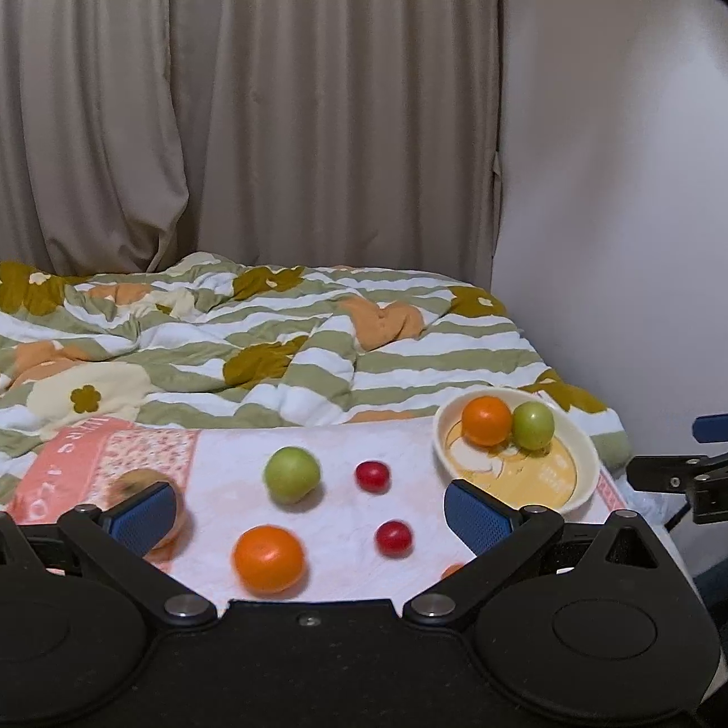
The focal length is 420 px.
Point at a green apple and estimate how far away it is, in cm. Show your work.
Location: (290, 474)
Endpoints: (267, 490), (315, 457)
Size in the image = √((315 - 267)² + (490 - 457)²) = 58 px
Physical size ≈ 5.4 cm
Distance from the camera = focal length × physical size / size in the image = 420 × 5.4 / 58 = 39.1 cm
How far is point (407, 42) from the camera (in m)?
1.006
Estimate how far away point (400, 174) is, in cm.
132.0
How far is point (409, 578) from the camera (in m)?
0.328
